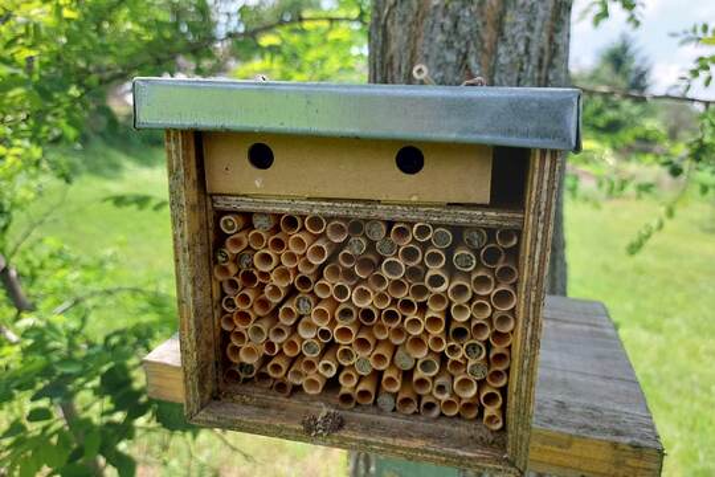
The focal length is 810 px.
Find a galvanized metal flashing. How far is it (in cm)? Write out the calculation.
Position in the image: (364, 110)
Edge pixels: (134, 102), (579, 118)
Span in the image = √((579 − 134)² + (118 − 102)²) = 445 px
Physical span ≈ 18.1 cm
Distance from the camera = focal length × physical span ÷ span in the image = 810 × 18.1 ÷ 445 = 32.9 cm
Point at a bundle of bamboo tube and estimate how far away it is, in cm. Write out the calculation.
Position in the image: (370, 310)
Edge pixels: (219, 286), (510, 334)
Span in the image = √((510 − 219)² + (334 − 286)²) = 295 px
Physical span ≈ 14.0 cm
Distance from the camera = focal length × physical span ÷ span in the image = 810 × 14.0 ÷ 295 = 38.4 cm
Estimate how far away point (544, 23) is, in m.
0.500
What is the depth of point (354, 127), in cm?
33.4
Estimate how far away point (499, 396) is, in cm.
37.3
